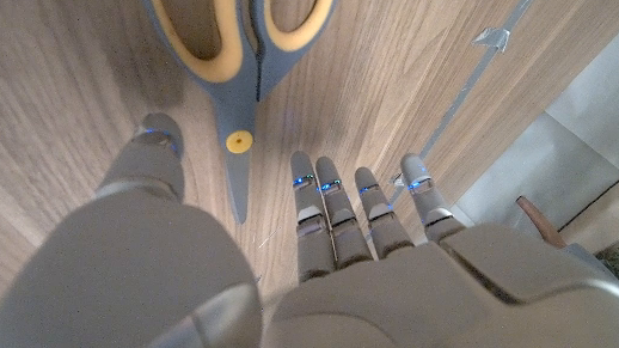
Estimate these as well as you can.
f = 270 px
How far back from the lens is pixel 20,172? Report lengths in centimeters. Around 13.9 cm.
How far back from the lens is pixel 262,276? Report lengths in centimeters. Around 37.8 cm.
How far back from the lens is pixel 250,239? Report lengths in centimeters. Around 29.1 cm.
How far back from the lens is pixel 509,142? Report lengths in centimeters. Around 48.4 cm.
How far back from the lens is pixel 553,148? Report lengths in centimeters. Around 43.9 cm.
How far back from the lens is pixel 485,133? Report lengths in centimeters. Around 39.0 cm.
